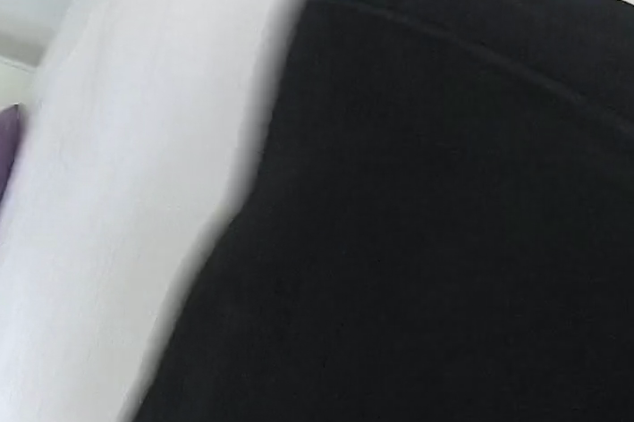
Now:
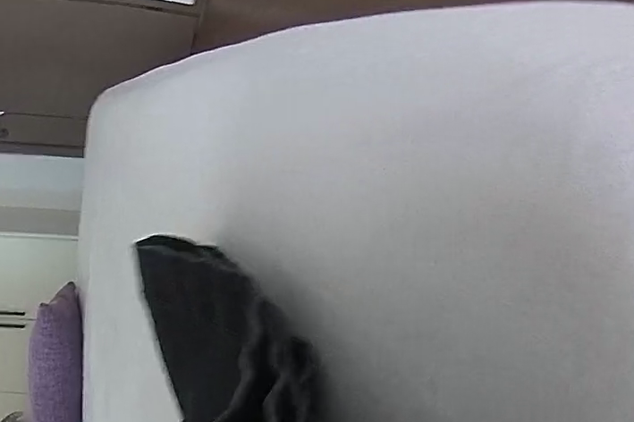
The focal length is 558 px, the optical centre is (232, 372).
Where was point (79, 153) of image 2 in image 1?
out of view
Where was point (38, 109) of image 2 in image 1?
out of view
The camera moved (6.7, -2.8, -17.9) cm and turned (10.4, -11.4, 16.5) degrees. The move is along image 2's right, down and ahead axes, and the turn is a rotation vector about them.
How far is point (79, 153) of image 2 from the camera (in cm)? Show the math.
In image 1: out of view, so can't triangulate
Depth by eye: about 247.9 cm
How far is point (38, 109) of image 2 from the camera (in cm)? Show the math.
In image 1: out of view, so can't triangulate
Depth by eye: about 234.3 cm
